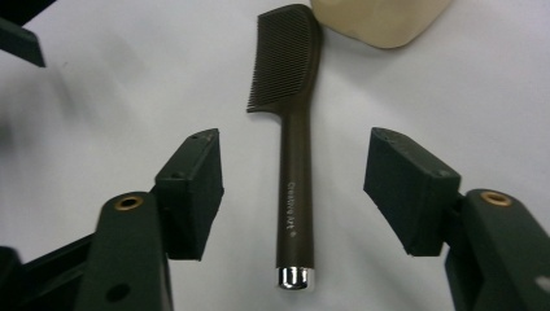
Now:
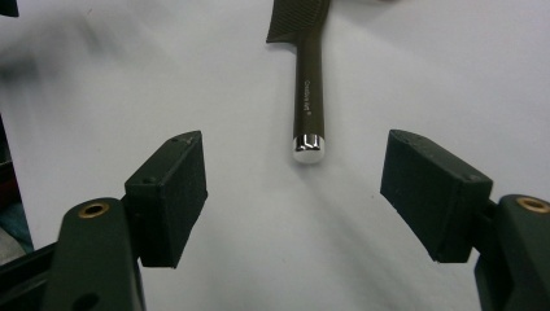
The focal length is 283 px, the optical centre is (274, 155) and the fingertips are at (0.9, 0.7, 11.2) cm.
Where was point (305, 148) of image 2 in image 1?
[290, 286]
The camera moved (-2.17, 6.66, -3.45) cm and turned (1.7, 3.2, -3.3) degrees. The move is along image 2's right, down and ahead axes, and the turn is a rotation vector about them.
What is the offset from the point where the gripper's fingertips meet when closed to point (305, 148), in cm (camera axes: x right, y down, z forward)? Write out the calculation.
In image 1: (290, 286)
Lens distortion: small
Without the rotation = (290, 286) rotated by (-1.7, -3.2, 3.3) degrees = (266, 296)
Parallax in y = 296 − 148 = 148 px
Pixels from centre = 296 − 155 = 141 px
Depth = (focal length × move down − pixels from centre × move ahead) / parallax = (283 × 6.66 − 141 × (-3.45)) / 148 = (1884.78 − (-486.45)) / 148 = 2371.23 / 148 = 16.0 cm
Right of the camera = (x − centre x) × depth / focal length = (305 − 274) × 16.0 / 283 = 1.8 cm
Down from the camera = (y − centre y) × depth / focal length = (148 − 155) × 16.0 / 283 = -0.4 cm
From the fingertips = (right, down, depth) − fingertips = (1.8, -0.4, 16.0) − (0.9, 0.7, 11.2) = (0.9, -1.1, 4.8) cm
Would closing now pinch that exact spot? no
